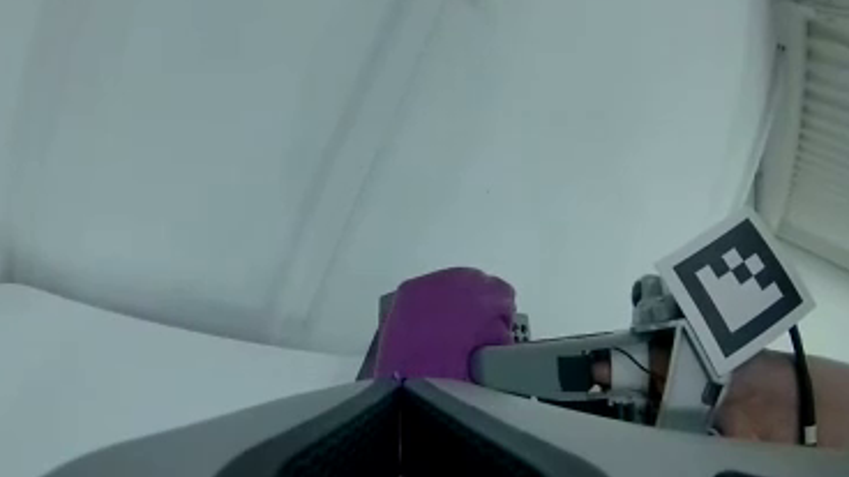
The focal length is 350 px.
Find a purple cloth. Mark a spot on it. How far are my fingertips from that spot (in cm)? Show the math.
Where the fingertips would meet: at (417, 378), depth ≈ 11.0 cm
Purple cloth: at (446, 314), depth ≈ 23.0 cm
Ahead = object depth - fingertip depth = 23.0 - 11.0 = 12.0 cm
Right of the fingertips ≈ 2.8 cm
Down from the fingertips ≈ 1.1 cm
Total distance = √(ahead² + right² + down²) = √(12.0² + 2.8² + 1.1²) = 12.4 cm
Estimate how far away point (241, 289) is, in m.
0.314
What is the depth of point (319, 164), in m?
0.312
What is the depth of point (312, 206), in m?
0.322
